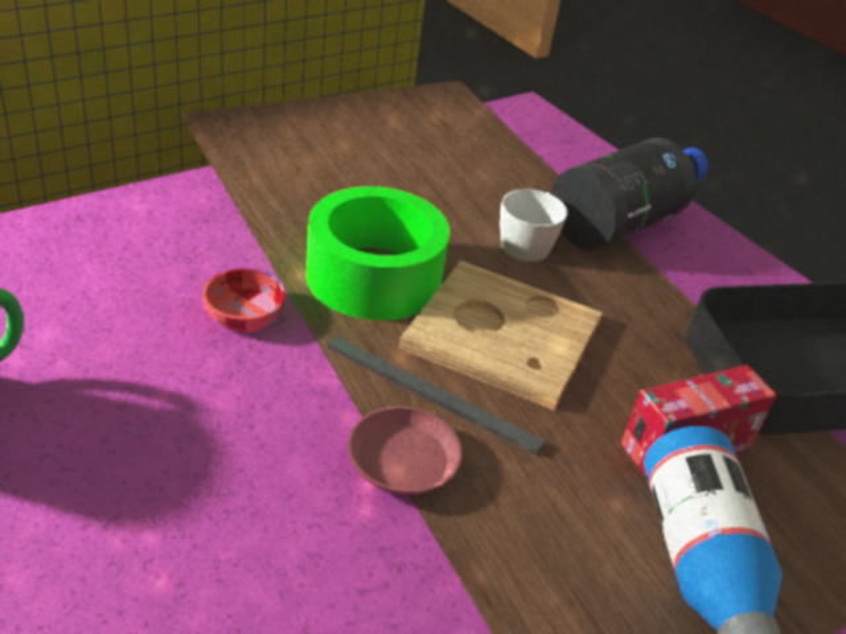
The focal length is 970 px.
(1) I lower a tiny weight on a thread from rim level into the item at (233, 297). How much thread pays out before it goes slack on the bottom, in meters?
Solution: 0.014
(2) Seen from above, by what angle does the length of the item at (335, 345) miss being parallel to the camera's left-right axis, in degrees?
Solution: 31
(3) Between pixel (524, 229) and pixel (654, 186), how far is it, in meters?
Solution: 0.118
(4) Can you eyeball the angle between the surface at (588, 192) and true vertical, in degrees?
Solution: 0
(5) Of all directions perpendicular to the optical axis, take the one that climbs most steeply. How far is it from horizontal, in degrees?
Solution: 51
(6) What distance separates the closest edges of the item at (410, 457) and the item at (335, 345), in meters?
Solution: 0.022
